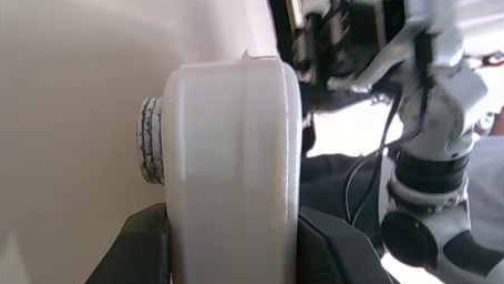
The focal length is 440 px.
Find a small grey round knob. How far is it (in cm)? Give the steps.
Position in the image: (148, 141)
Opposite edges: (148, 98), (152, 183)
Apparent size = √((152 − 148)² + (183 − 98)²) = 85 px
True size ≈ 2.0 cm
Depth = focal length × true size ÷ apparent size = 440 × 2.0 ÷ 85 = 10.4 cm
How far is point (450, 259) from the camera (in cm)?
39.6
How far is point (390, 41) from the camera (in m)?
0.253
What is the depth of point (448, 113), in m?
0.333
